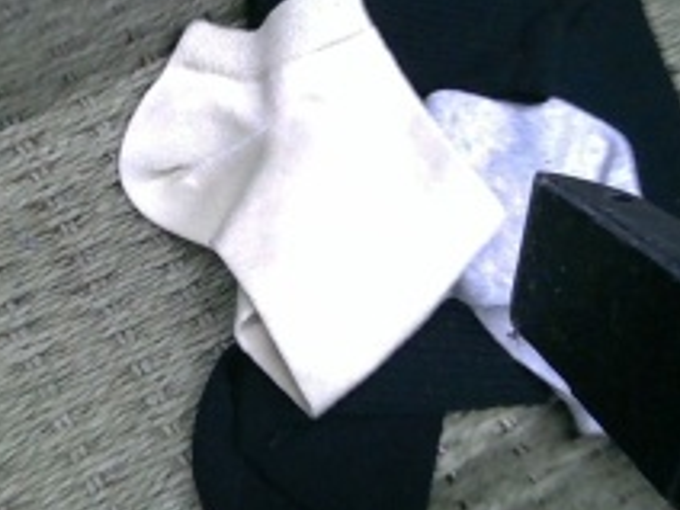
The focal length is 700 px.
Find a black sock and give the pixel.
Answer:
[492,4]

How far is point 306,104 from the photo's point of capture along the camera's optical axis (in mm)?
203

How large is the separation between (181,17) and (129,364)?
119 mm

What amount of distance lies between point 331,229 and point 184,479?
9.0 cm

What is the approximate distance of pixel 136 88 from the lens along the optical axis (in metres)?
0.22

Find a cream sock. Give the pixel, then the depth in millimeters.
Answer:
(312, 187), 198 millimeters

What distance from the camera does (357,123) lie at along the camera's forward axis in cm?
20.4

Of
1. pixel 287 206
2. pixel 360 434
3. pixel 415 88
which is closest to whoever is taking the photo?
pixel 287 206

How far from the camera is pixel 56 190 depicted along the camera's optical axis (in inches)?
8.38

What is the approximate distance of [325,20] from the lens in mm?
202

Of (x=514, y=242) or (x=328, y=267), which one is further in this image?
(x=514, y=242)

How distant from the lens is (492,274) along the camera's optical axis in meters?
0.22

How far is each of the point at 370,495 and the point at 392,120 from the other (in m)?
0.11

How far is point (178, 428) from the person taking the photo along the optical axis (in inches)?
8.46

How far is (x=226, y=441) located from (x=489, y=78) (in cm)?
15.0

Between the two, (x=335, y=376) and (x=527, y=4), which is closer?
(x=335, y=376)

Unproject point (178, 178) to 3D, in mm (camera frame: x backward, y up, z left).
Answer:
(-217, 24, 52)

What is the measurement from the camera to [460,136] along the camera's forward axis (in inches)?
9.57

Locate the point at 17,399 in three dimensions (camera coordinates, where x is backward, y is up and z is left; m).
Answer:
(-0.202, -0.045, 0.098)
